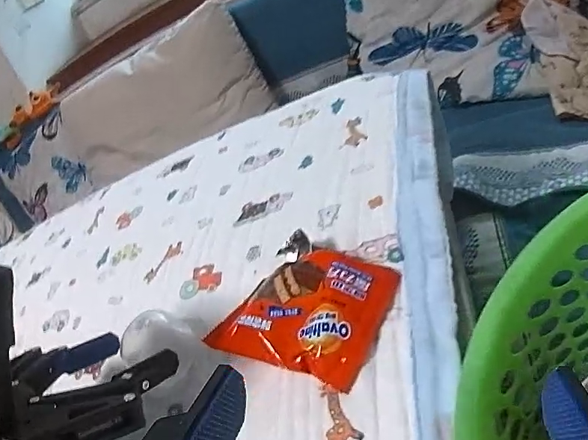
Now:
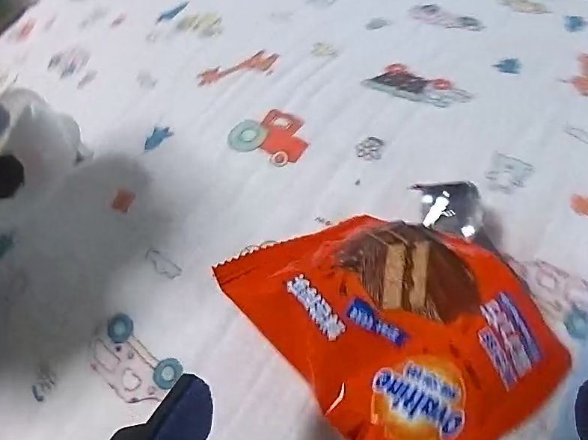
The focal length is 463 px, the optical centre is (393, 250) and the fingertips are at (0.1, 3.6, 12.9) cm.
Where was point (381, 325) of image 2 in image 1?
[287, 310]
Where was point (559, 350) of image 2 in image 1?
[388, 271]
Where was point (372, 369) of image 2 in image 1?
[294, 332]
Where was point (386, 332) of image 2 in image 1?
[291, 312]
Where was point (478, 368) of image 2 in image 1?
[339, 298]
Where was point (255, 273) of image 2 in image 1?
[222, 330]
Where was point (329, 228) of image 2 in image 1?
[249, 295]
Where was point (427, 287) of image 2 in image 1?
[297, 282]
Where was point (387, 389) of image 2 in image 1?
[305, 334]
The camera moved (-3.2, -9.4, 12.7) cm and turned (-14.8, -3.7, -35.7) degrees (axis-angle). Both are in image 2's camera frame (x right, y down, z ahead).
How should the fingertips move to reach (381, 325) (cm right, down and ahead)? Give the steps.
In image 1: (287, 310)
Lens distortion: small
Corrected for the turn = (287, 310) rotated by (14.8, 3.7, 35.7) degrees = (336, 133)
Shift in y = 133 - 325 = -192 px
Pixels from centre = 133 - 250 = -117 px
Depth = (focal length * move down - pixels from centre * move ahead) / shift = (463 * (-9.4) - (-117) * 12.7) / (-192) = (-4352.2 - (-1485.9)) / (-192) = -2866.3 / (-192) = 14.9 cm
Right of the camera = (x - centre x) * depth / focal length = (381 - 393) * 14.9 / 463 = -0.4 cm
Down from the camera = (y - centre y) * depth / focal length = (325 - 250) * 14.9 / 463 = 2.4 cm
Offset = (right, down, depth) - fingertips = (-0.4, 2.4, 14.9) - (0.1, 3.6, 12.9) = (-0.5, -1.2, 2.0) cm
Would the fingertips close on that exact spot? no
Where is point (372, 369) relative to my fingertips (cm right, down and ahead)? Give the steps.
In image 1: (294, 332)
Lens distortion: small
Corrected for the turn = (294, 332) rotated by (14.8, 3.7, 35.7) degrees = (330, 155)
Shift in y = 155 - 369 = -214 px
Pixels from centre = 155 - 250 = -95 px
Depth = (focal length * move down - pixels from centre * move ahead) / shift = (463 * (-9.4) - (-95) * 12.7) / (-214) = (-4352.2 - (-1206.5)) / (-214) = -3145.7 / (-214) = 14.7 cm
Right of the camera = (x - centre x) * depth / focal length = (372 - 393) * 14.7 / 463 = -0.7 cm
Down from the camera = (y - centre y) * depth / focal length = (369 - 250) * 14.7 / 463 = 3.8 cm
Offset = (right, down, depth) - fingertips = (-0.7, 3.8, 14.7) - (0.1, 3.6, 12.9) = (-0.8, 0.2, 1.8) cm
Would the fingertips close on that exact spot? no
